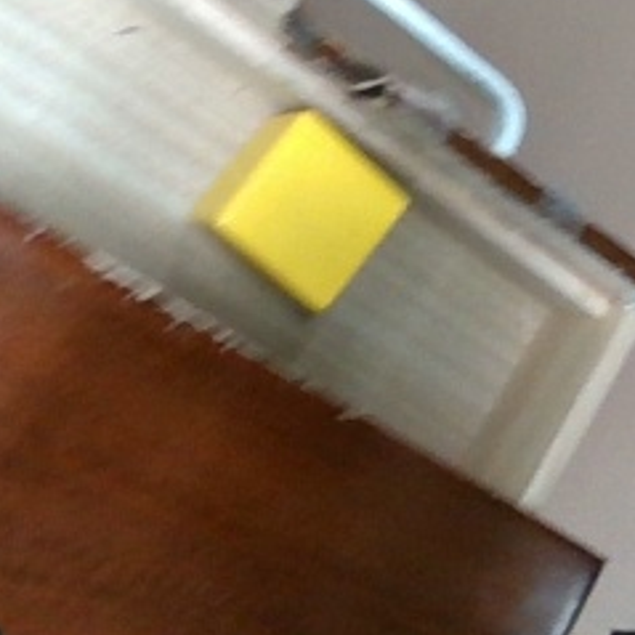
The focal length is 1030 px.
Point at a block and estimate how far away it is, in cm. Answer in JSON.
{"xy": [304, 208], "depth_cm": 36.0}
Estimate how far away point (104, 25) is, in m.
0.356
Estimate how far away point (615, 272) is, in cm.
37.4
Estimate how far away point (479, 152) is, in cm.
34.7
